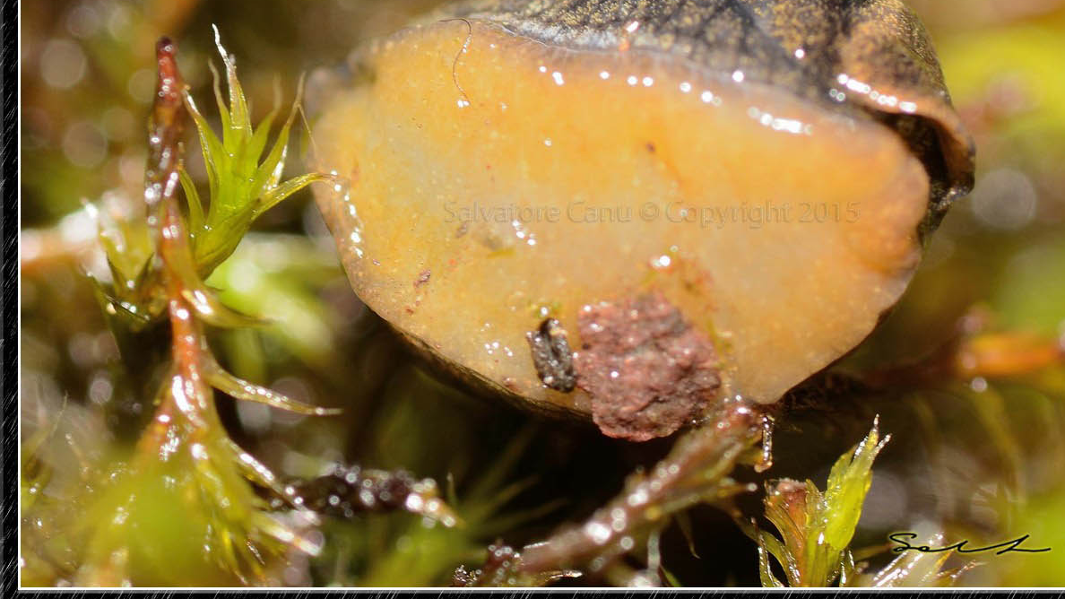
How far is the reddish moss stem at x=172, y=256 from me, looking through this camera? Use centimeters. 3.0 cm
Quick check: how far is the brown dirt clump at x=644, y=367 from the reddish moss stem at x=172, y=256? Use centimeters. 1.2 cm
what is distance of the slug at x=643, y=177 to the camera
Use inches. 1.1 in
